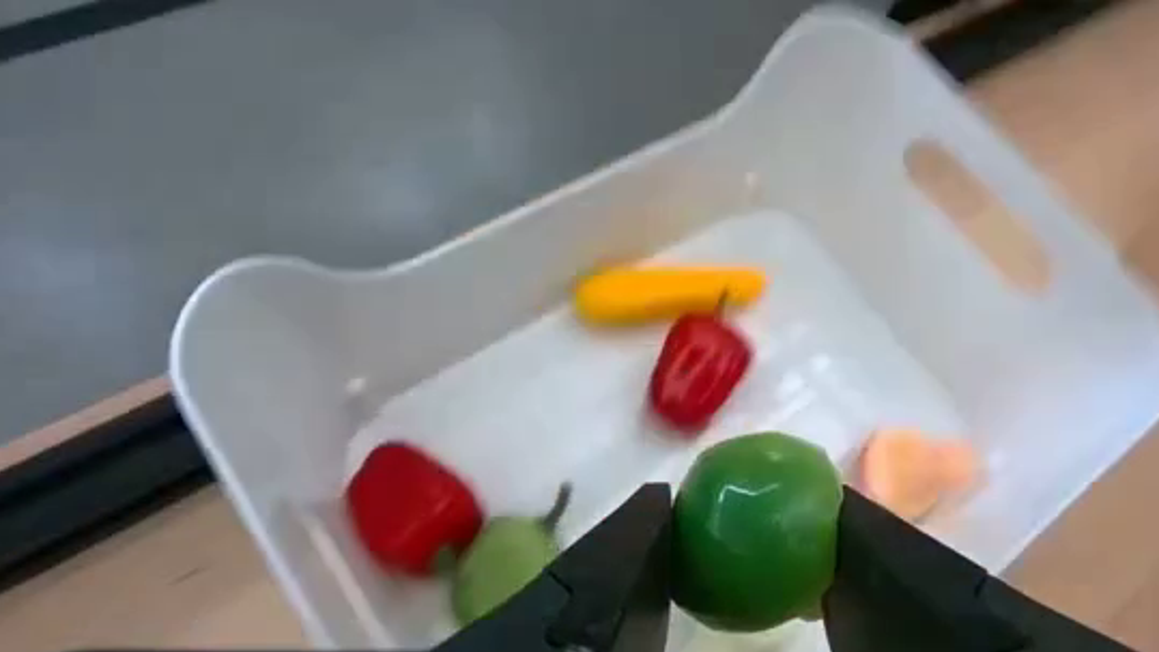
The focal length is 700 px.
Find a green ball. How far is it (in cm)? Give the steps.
Position in the image: (755, 528)
Endpoints: (756, 433), (756, 631)
Span in the image = 631 - 433 = 198 px
True span: about 2.8 cm
Depth = focal length * true span / span in the image = 700 * 2.8 / 198 = 9.9 cm
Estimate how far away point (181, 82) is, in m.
0.515
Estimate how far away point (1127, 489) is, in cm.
24.9
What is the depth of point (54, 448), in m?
0.175
